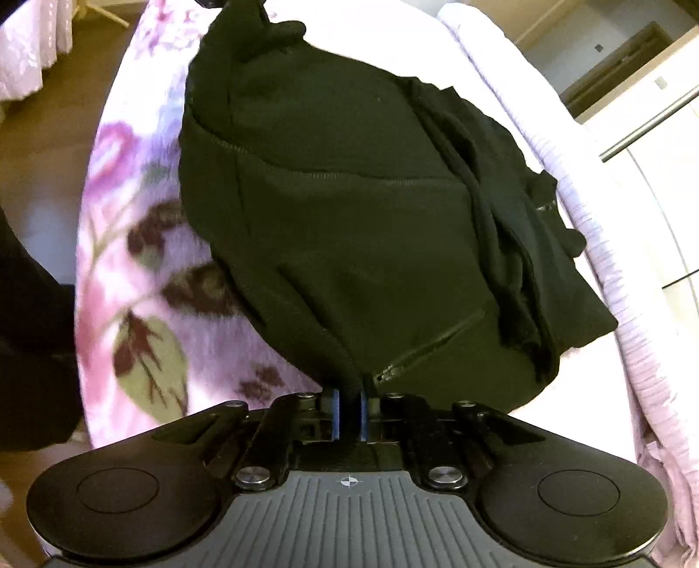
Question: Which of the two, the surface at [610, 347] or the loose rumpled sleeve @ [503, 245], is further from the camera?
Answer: the surface at [610, 347]

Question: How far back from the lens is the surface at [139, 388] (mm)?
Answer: 159 millimeters

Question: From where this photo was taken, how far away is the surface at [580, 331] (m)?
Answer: 0.32 meters

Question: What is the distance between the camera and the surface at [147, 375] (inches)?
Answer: 6 inches

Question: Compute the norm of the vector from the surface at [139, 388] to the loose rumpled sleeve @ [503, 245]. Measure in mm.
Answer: 349 millimeters

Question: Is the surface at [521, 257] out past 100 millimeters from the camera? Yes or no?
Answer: yes

